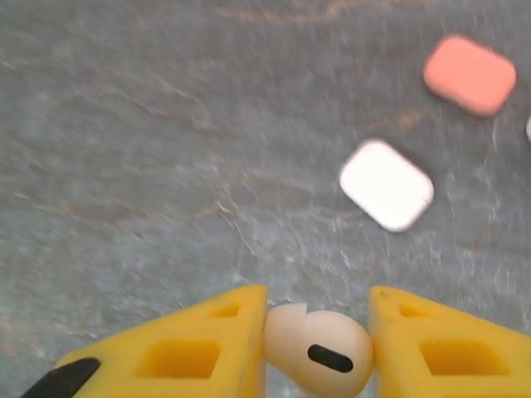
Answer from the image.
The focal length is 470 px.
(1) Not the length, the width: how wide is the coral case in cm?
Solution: about 6.0 cm
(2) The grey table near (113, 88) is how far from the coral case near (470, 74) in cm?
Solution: about 28.5 cm
